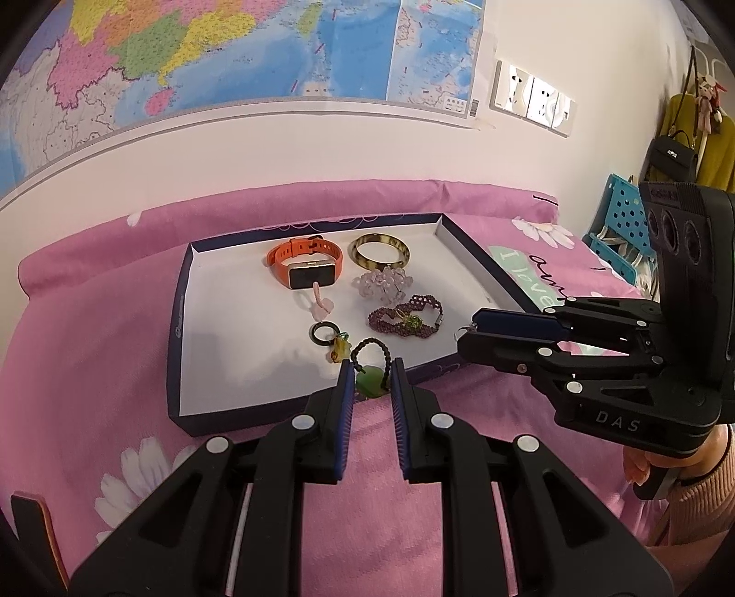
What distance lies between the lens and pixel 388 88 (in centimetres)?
28.6

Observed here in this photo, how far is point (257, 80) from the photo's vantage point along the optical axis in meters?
0.226

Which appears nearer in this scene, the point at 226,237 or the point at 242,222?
the point at 226,237

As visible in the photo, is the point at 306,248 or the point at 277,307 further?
the point at 306,248

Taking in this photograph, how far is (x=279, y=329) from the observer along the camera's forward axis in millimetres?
214

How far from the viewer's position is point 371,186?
361mm

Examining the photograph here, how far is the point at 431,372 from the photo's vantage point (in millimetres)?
186

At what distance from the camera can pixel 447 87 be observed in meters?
0.303

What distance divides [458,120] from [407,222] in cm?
19.4

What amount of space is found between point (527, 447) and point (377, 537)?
4.48 inches

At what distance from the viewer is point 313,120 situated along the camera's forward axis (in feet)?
0.941

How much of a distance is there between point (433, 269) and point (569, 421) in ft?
0.744

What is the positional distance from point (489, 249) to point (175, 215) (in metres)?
0.398

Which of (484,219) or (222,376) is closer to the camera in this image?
(222,376)

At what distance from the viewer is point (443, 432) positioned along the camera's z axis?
0.236ft

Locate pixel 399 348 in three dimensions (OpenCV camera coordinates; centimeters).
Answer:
(2.2, 4.1, 21.7)

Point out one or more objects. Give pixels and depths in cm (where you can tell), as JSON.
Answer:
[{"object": "orange watch", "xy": [306, 264], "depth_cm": 23.8}, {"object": "map", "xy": [230, 51]}, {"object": "purple beaded bracelet", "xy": [407, 317]}, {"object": "blue perforated stool", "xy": [618, 225]}, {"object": "pink ring", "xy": [317, 306]}, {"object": "amber bangle", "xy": [380, 250]}]

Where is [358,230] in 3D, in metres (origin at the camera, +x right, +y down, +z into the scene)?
(-0.014, -0.073, 0.308)
